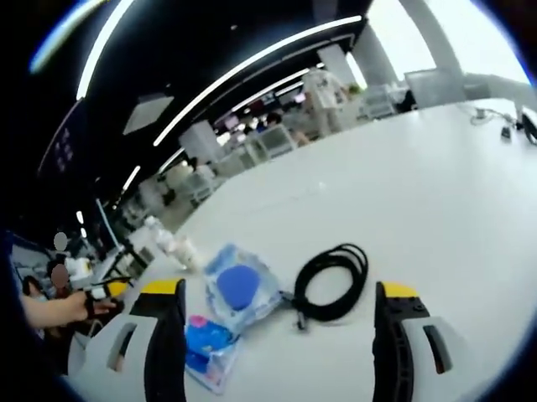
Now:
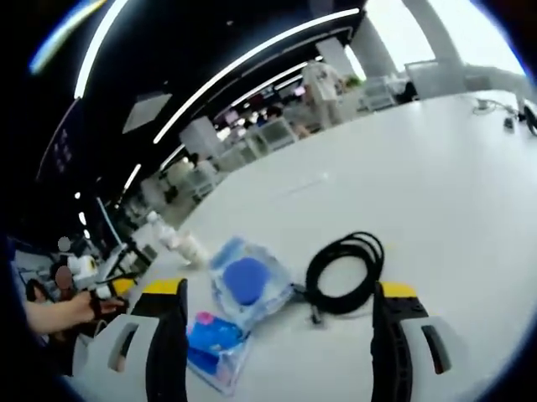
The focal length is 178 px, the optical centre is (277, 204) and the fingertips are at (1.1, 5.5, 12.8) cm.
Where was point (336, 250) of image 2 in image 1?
[324, 261]
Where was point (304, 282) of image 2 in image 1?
[293, 290]
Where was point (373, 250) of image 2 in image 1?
[359, 261]
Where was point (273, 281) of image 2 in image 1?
[264, 288]
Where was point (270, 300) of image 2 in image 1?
[260, 305]
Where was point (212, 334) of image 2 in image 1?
[204, 336]
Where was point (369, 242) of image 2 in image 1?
[356, 253]
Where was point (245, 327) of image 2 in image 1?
[235, 331]
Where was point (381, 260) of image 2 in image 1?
[365, 271]
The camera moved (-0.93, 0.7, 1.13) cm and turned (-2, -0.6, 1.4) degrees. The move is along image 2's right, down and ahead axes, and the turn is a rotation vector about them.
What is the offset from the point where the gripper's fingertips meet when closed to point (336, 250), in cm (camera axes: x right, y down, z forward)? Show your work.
Match in image 1: (324, 261)
Lens distortion: small
Without the rotation = (324, 261) rotated by (2, 0.6, -1.4) degrees = (327, 253)
Shift in x = 327 − 336 = -9 px, too small to triangulate
Estimated depth ≈ 23.4 cm
Right of the camera ≈ 8.4 cm
Down from the camera ≈ 6.5 cm
Offset = (right, down, depth) − fingertips = (8.4, 6.5, 23.4) − (1.1, 5.5, 12.8) = (7.3, 1.0, 10.6) cm
Is that point where the fingertips would close? no
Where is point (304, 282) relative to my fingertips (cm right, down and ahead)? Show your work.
Match in image 1: (293, 290)
Lens distortion: small
Without the rotation = (293, 290) rotated by (2, 0.6, -1.4) degrees = (297, 282)
Shift in x = 297 − 304 = -7 px, too small to triangulate
Estimated depth ≈ 21.9 cm
Right of the camera ≈ 3.7 cm
Down from the camera ≈ 10.5 cm
Offset = (right, down, depth) − fingertips = (3.7, 10.5, 21.9) − (1.1, 5.5, 12.8) = (2.6, 5.0, 9.1) cm
Is that point where the fingertips would close? no
